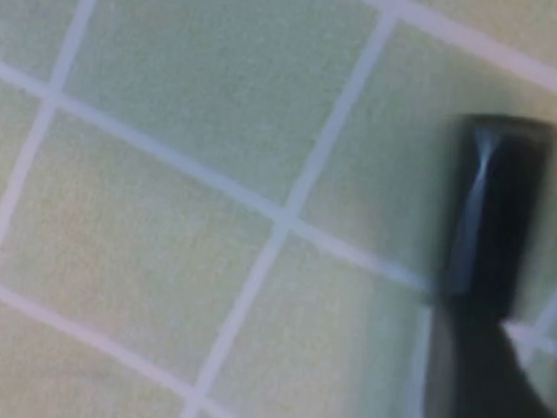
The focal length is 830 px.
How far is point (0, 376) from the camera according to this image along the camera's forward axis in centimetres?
16.6

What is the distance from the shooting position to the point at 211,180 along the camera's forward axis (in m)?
0.148

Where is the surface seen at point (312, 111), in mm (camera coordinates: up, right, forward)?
(17, 6, 143)

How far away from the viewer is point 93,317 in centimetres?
15.9

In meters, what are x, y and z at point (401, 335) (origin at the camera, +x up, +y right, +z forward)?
(-0.023, 0.022, 0.151)

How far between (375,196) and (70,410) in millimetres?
75

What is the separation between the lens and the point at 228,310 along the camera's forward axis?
6.10 inches

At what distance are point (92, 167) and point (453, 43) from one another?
2.64 inches

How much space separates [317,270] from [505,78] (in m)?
0.046

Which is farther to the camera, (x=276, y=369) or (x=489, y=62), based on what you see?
(x=276, y=369)

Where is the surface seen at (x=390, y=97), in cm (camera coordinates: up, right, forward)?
(1.9, 1.9, 14.0)

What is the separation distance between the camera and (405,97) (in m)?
0.140

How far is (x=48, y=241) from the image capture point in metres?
0.156

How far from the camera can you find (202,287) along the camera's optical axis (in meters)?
0.154

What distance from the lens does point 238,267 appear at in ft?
0.500

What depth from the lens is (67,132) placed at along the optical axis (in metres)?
0.150

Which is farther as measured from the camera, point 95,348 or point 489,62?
point 95,348

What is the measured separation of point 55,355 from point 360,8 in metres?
0.088
